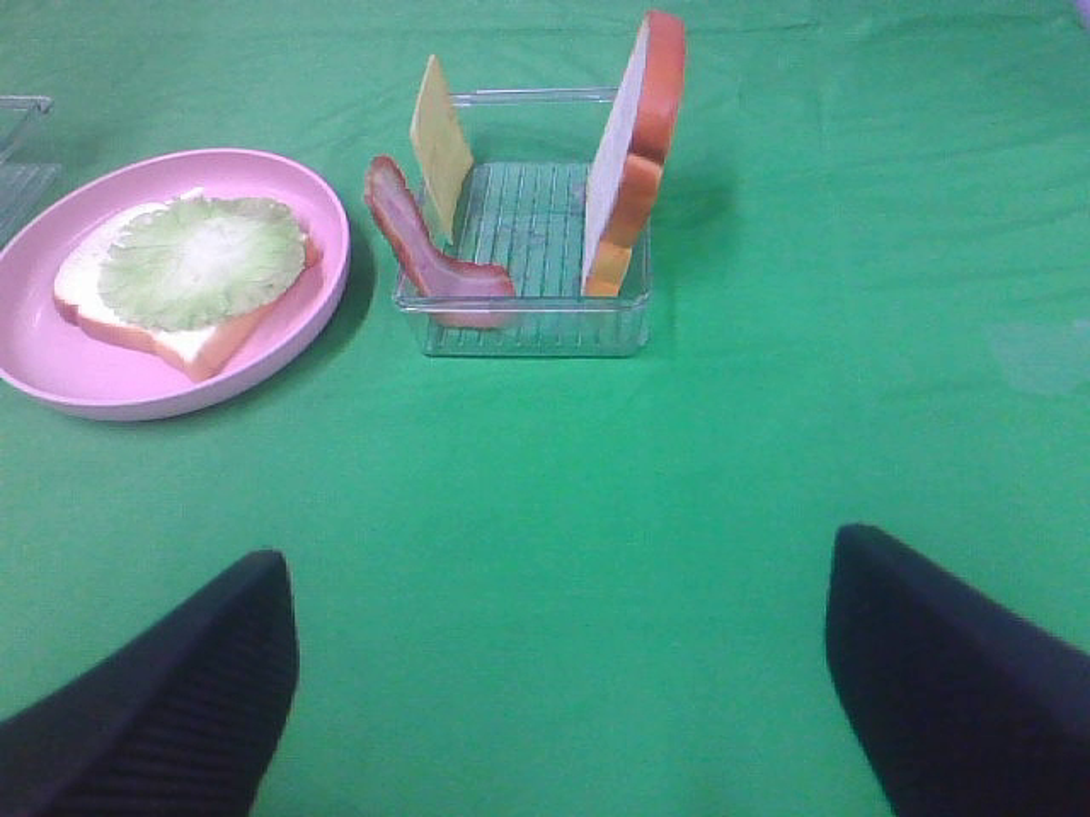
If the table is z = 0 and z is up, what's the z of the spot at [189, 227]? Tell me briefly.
It's 2.9 cm up.
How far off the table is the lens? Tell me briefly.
The camera is at 34.9 cm.
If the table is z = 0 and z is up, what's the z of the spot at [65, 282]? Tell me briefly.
Its height is 2.2 cm.
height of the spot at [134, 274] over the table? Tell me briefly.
Its height is 2.9 cm.
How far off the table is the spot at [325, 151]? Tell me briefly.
It's 0.0 cm up.
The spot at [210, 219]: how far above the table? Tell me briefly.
Its height is 2.9 cm.
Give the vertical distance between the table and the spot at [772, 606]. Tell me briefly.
It's 0.0 cm up.
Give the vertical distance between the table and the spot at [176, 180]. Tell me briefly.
It's 1.6 cm up.
